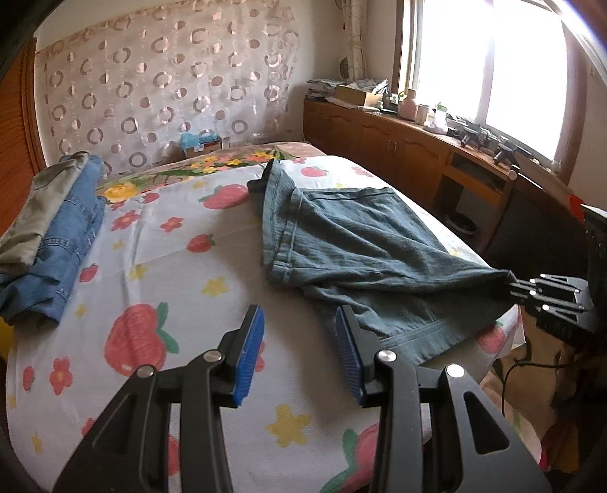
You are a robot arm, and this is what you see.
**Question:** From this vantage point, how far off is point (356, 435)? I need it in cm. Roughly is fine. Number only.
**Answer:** 12

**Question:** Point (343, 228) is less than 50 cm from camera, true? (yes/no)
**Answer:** yes

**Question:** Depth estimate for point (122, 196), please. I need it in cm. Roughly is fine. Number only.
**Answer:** 90

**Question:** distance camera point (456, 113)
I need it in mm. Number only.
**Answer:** 1203

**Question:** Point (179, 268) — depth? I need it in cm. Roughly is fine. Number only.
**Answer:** 23

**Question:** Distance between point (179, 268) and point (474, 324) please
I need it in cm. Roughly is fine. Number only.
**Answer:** 31

